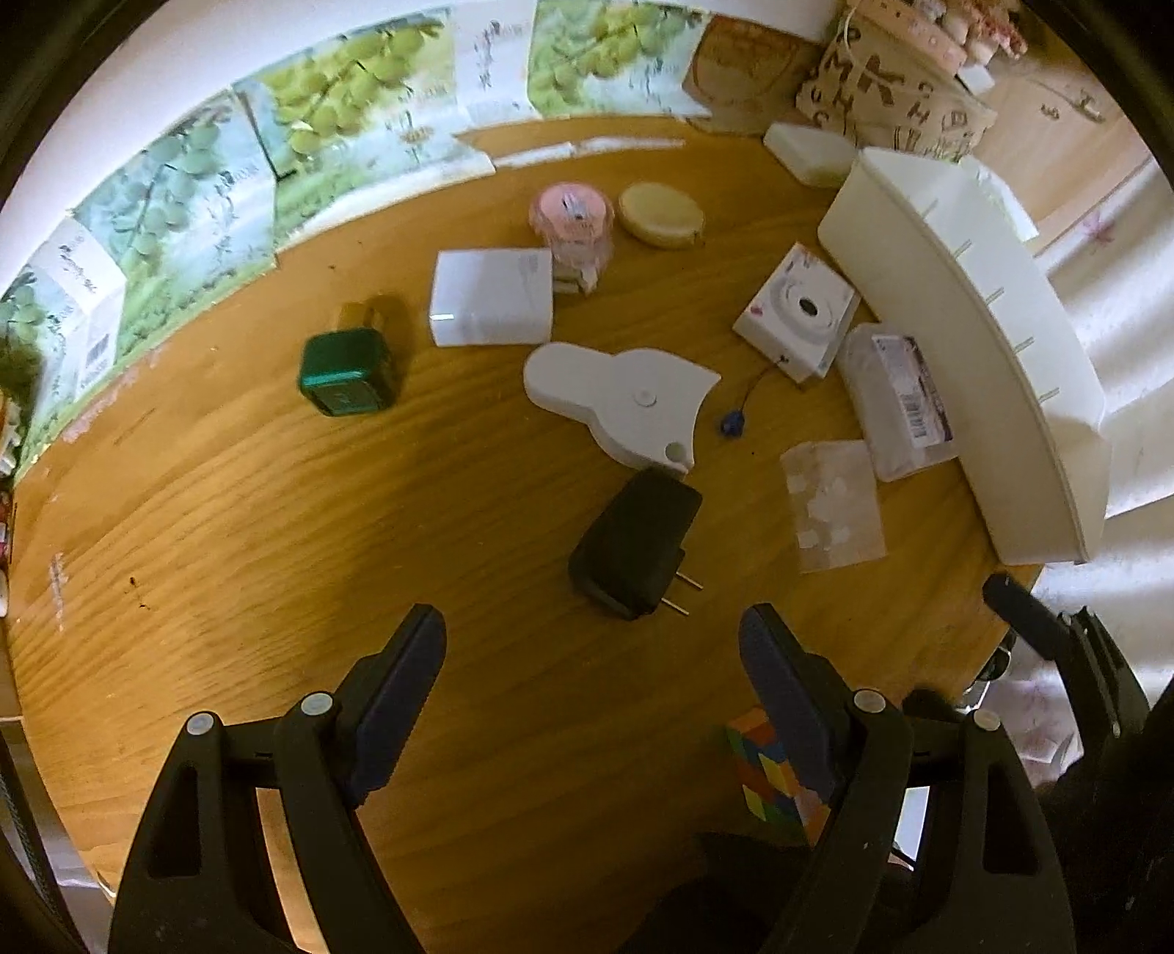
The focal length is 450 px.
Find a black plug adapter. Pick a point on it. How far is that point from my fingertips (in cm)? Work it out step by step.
Where the fingertips would meet: pixel (587, 608), depth ≈ 13.1 cm
Black plug adapter: pixel (634, 543), depth ≈ 17.1 cm
Forward = object depth - fingertip depth = 17.1 - 13.1 = 4.0 cm
Right of the fingertips ≈ 1.8 cm
Down from the fingertips ≈ -1.5 cm
Total distance = √(forward² + right² + down²) = √(4.0² + 1.8² + (-1.5)²) = 4.6 cm
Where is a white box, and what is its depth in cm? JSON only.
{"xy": [491, 296], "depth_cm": 18.4}
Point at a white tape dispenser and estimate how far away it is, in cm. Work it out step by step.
Position in the image: (624, 396)
Opposite edges: (523, 371), (695, 423)
Apparent size = √((695 - 523)² + (423 - 371)²) = 180 px
Actual size ≈ 7.8 cm
Depth = focal length · actual size / apparent size = 450 · 7.8 / 180 = 19.5 cm
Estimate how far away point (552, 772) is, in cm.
16.7
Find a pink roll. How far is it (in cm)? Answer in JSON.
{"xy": [573, 219], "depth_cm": 21.4}
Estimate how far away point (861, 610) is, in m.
0.204
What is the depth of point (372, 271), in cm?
20.9
